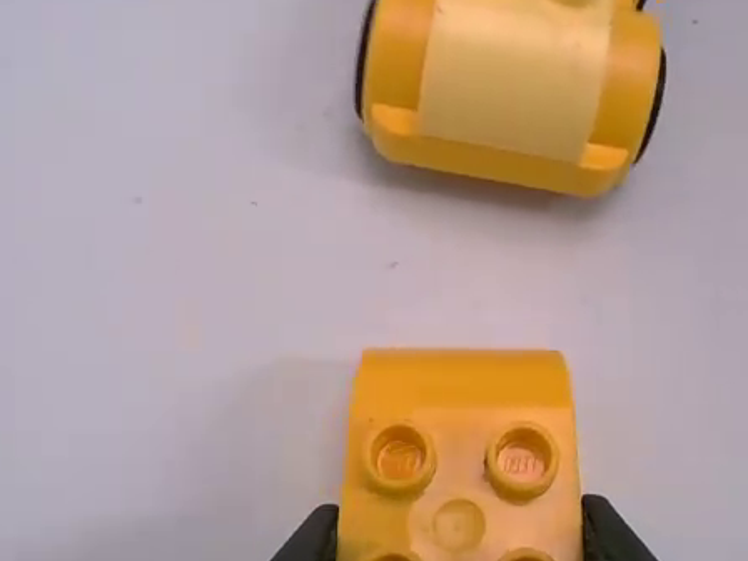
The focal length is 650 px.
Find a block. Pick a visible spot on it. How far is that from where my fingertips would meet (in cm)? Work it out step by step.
Where the fingertips would meet: at (460, 540), depth ≈ 9.5 cm
Block: at (459, 523), depth ≈ 8.4 cm
Forward = object depth - fingertip depth = 8.4 - 9.5 = -1.1 cm
Right of the fingertips ≈ 0.0 cm
Down from the fingertips ≈ -0.6 cm
Distance = sqrt(forward^2 + right^2 + down^2) = sqrt((-1.1)^2 + 0.0^2 + (-0.6)^2) = 1.3 cm
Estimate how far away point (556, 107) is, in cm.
11.9
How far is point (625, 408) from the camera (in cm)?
12.6
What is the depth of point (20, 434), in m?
0.113
